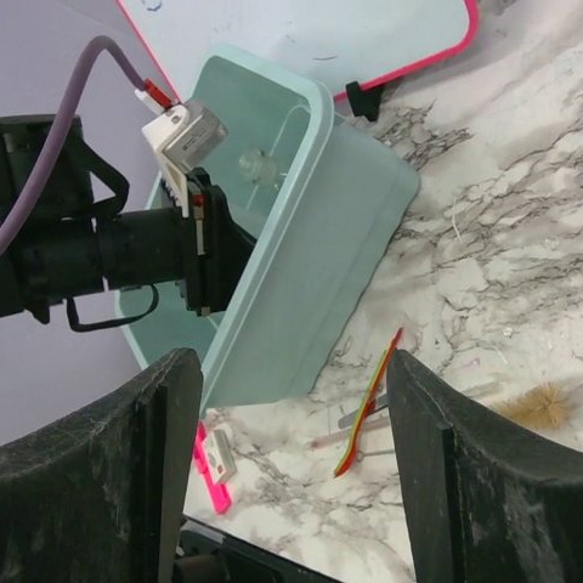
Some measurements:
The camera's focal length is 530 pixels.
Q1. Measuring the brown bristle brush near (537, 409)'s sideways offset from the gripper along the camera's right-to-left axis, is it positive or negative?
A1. negative

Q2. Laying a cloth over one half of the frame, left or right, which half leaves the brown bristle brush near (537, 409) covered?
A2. right

